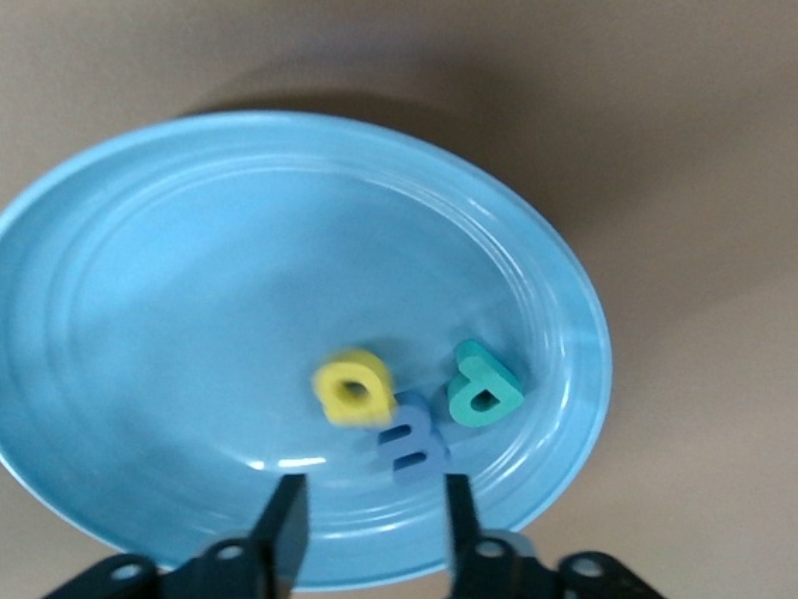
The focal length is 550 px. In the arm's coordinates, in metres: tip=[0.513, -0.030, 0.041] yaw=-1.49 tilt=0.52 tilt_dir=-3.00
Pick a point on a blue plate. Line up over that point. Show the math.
Blue plate: at (155, 305)
Going straight down, the gripper lands at: (375, 422)
Gap right in the image ≈ -0.066 m
Gap up in the image ≈ 0.047 m
Image right, in the arm's axes = (cos(yaw), sin(yaw)) = (cos(-1.49), sin(-1.49)) = (0.081, -0.997)
Image up, in the arm's axes = (-sin(yaw), cos(yaw)) = (0.997, 0.081)
Move = gap right × image right + gap up × image up = -0.066 × (0.081, -0.997) + 0.047 × (0.997, 0.081) = (0.042, 0.070) m
New position = tip + move = (0.513, -0.030) + (0.042, 0.070) = (0.555, 0.040) m
Length of the move = √(0.042² + 0.070²) = 0.082 m
Already lined up (within 0.02 m)? 0.082 ≥ 0.02, so no
